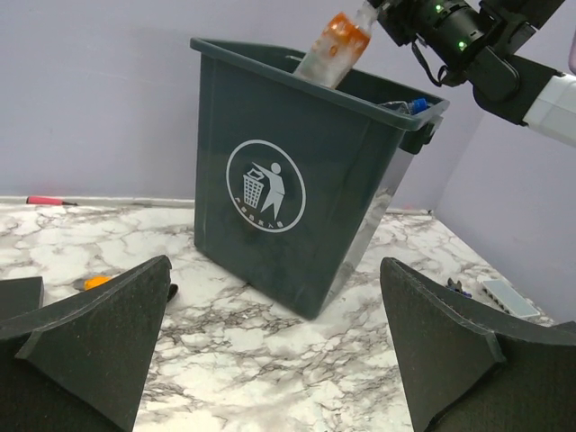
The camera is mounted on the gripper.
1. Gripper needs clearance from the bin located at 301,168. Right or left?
left
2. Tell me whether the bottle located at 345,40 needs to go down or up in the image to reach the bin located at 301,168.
down
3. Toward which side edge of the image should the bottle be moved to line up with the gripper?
left
